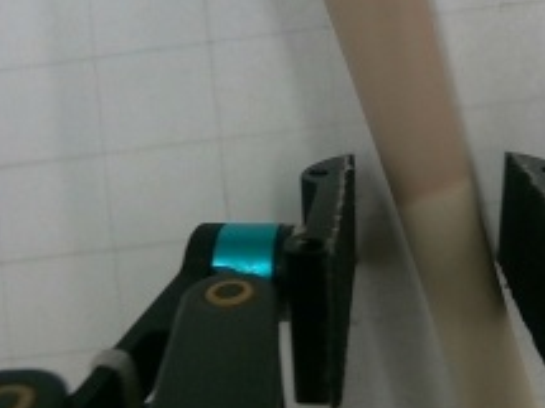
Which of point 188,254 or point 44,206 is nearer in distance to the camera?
point 188,254

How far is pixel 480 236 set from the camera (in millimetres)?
89

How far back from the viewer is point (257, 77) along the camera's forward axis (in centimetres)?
11.4

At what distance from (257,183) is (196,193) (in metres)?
0.013

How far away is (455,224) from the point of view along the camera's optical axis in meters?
0.088

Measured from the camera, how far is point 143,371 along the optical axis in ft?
0.240

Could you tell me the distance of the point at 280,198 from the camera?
0.372ft

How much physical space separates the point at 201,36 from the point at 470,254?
7.0 cm

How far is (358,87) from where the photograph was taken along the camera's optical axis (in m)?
0.105

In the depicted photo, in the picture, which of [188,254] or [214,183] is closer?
[188,254]

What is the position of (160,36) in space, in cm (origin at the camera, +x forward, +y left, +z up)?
(11.8, 2.2, 3.5)

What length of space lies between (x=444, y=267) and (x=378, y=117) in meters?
0.028

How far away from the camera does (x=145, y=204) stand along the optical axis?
0.391 ft

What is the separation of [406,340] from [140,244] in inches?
2.26

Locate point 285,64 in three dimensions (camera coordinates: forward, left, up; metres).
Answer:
(0.113, -0.003, 0.029)

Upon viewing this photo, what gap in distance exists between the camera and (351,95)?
0.362ft

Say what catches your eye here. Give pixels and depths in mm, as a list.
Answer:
- handle [381, 41]: 91 mm
